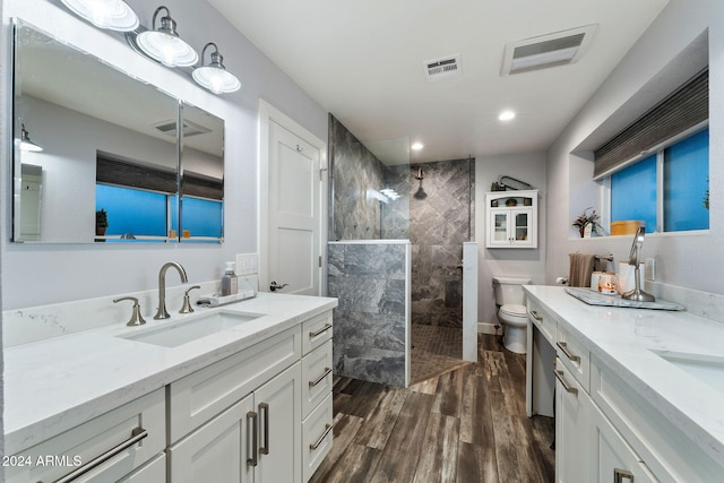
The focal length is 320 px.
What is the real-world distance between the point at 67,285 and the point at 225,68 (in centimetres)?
119

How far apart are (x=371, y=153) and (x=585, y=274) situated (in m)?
2.16

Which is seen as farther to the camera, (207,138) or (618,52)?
(618,52)

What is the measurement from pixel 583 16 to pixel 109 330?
2.50m

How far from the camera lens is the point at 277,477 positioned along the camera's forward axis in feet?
4.06

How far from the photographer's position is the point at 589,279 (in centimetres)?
228

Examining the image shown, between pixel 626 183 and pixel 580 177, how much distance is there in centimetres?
41

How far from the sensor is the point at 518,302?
138 inches

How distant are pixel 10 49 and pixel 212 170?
2.38ft

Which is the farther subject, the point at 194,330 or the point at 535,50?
the point at 535,50

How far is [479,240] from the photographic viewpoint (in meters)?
3.99

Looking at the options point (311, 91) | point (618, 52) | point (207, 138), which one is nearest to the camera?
point (207, 138)

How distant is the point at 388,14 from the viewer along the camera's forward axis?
5.33ft

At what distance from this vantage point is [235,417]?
1.05 metres

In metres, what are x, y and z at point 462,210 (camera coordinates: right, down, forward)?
(1.26, -0.39, 4.06)

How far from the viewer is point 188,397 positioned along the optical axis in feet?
2.94

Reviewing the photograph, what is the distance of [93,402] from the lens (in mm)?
688

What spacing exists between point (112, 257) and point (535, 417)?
2492 mm

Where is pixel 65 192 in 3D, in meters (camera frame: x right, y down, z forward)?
(-1.00, -0.16, 1.08)

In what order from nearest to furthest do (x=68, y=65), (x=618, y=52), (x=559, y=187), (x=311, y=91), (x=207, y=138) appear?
1. (x=68, y=65)
2. (x=207, y=138)
3. (x=618, y=52)
4. (x=311, y=91)
5. (x=559, y=187)

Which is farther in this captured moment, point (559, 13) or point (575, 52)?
point (575, 52)

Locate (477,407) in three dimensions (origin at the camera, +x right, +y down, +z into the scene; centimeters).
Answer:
(79, 114, 220)

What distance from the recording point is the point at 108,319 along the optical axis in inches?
45.9
